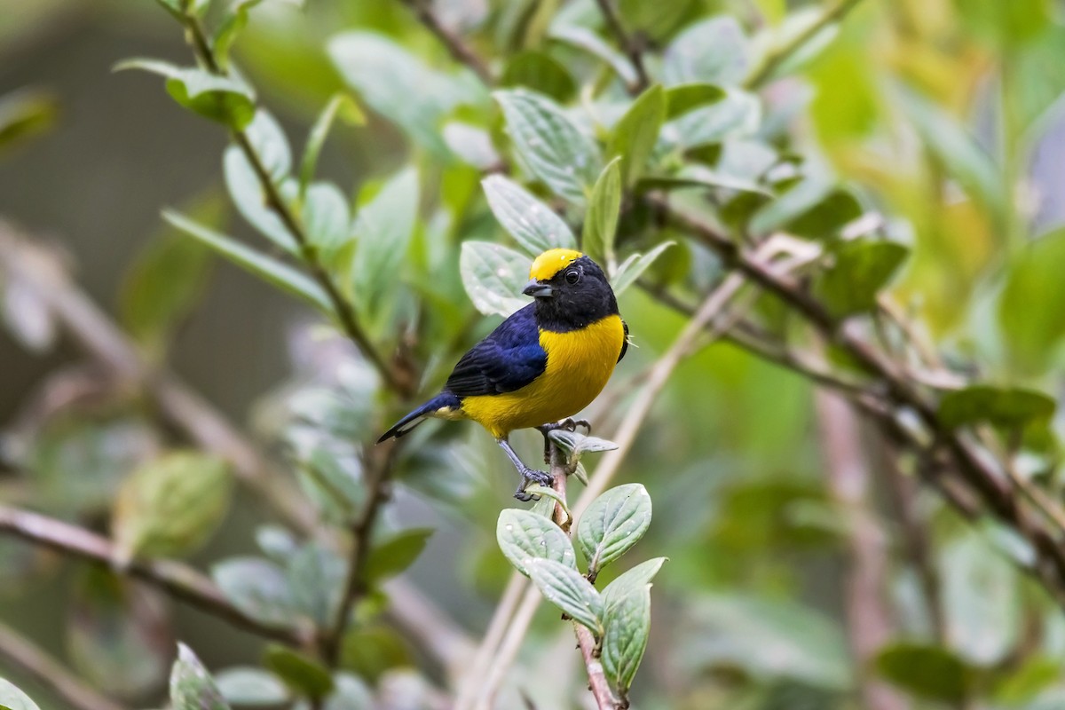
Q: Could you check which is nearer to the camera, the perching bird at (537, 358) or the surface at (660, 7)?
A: perching bird at (537, 358)
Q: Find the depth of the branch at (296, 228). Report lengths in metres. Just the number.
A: 0.605
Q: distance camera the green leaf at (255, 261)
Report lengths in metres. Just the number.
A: 0.612
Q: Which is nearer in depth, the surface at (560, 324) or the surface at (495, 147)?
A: surface at (560, 324)
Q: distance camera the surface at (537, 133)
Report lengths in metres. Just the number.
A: 0.575
